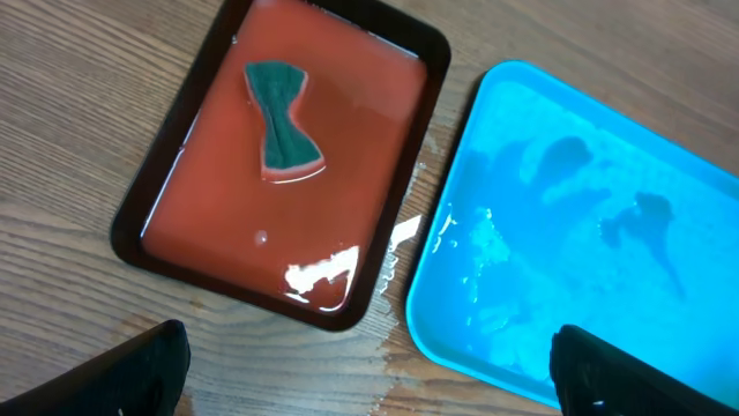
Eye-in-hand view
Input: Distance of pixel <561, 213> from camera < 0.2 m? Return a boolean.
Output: false
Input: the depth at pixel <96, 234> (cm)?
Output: around 27.7 cm
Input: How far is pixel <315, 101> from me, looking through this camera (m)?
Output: around 0.328 m
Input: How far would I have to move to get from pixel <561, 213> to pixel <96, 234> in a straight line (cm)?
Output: around 40.9 cm
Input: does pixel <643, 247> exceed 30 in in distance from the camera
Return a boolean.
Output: false
